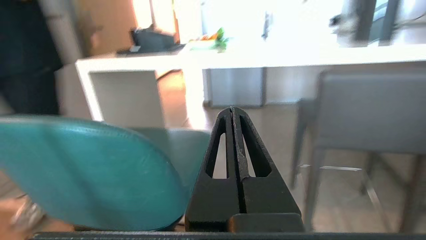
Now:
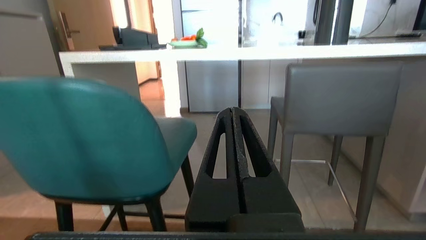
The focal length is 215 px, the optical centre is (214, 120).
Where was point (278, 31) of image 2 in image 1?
[307, 17]
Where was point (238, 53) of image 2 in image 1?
[262, 59]
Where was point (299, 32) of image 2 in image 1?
[334, 17]
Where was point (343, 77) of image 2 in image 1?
[390, 87]
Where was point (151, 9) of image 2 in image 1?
[172, 1]
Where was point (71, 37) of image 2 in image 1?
[96, 32]
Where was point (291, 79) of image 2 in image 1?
[323, 89]
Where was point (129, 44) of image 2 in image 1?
[145, 47]
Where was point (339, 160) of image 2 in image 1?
[374, 165]
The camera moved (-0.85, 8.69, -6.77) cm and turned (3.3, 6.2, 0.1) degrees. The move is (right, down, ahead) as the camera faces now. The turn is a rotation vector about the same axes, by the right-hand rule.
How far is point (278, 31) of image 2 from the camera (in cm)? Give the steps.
Match in image 1: (307, 17)
Lens distortion: small
With the camera's turn undone = (307, 17) rotated by (-3.3, -6.2, -0.1) degrees = (278, 35)
Disparity in y = 35 − 31 = 4 px, too small to triangulate
Depth ≈ 280.6 cm
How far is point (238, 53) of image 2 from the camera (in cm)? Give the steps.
Match in image 1: (262, 59)
Lens distortion: small
With the camera's turn undone = (262, 59) rotated by (-3.3, -6.2, -0.1) degrees = (237, 73)
Disparity in y = 73 − 53 = 20 px
Pixels from centre = 73 − 120 = -47 px
Depth = (focal length × move down − pixels from centre × move ahead) ÷ disparity = (215 × 8.69 − (-47) × (-6.77)) ÷ 20 = (1868.35 − 318.19) ÷ 20 = 1550.16 ÷ 20 = 77.5 cm
